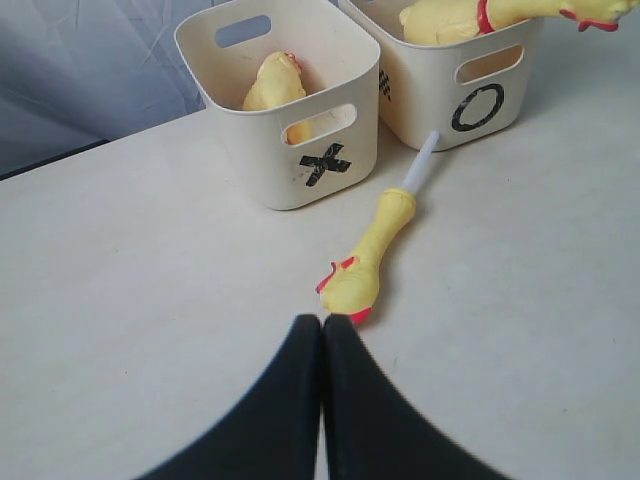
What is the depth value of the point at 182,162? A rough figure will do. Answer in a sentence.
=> In this image, the depth of the point at 182,162 is roughly 64 cm.
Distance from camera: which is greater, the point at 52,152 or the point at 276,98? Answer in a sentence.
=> Between the point at 52,152 and the point at 276,98, the object deeper in the scene is the point at 52,152.
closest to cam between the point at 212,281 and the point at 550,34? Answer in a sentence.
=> The point at 212,281 and the point at 550,34 differ in depth, and the closer of them is the point at 212,281.
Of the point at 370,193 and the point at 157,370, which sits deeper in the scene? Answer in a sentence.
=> Between the point at 370,193 and the point at 157,370, the more distant from the lens is the point at 370,193.
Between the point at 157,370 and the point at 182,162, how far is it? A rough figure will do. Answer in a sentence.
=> A straight line from the point at 182,162 to the point at 157,370 would be 29 cm long.
